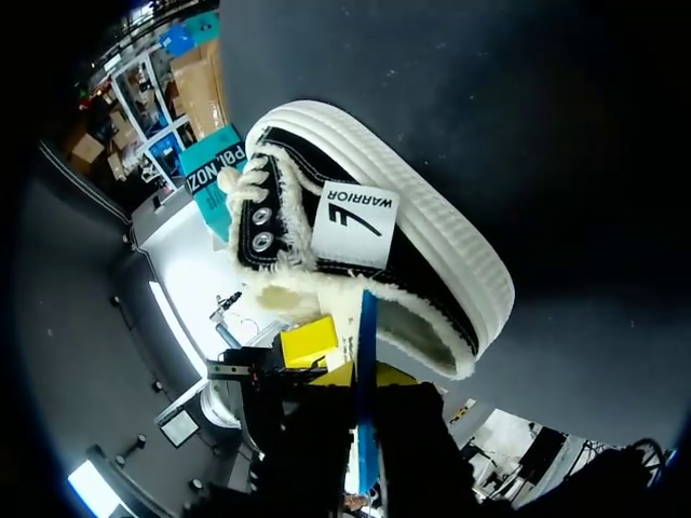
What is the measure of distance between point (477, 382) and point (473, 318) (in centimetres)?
15.8

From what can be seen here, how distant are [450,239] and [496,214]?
0.027 metres

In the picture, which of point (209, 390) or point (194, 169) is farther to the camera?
point (194, 169)

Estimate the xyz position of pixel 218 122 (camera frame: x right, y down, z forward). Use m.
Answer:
(-0.541, -0.585, 0.592)

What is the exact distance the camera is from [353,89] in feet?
0.337

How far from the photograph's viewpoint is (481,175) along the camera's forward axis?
85mm

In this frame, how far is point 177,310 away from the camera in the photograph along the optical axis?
95.04 inches

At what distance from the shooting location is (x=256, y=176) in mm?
122

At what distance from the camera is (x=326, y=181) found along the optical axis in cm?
10.8

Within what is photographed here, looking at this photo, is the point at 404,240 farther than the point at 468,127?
Yes

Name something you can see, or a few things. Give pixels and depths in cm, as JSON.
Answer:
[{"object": "shoe", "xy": [378, 231], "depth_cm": 10.2}]

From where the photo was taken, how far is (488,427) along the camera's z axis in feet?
7.047

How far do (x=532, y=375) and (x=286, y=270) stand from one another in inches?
7.09

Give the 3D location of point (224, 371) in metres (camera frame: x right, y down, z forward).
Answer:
(-0.115, 0.082, 0.154)

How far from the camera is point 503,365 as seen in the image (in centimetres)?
14.6

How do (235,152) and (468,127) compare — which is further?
(235,152)

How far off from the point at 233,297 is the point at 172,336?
1707mm

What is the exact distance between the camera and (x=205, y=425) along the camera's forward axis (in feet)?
7.010
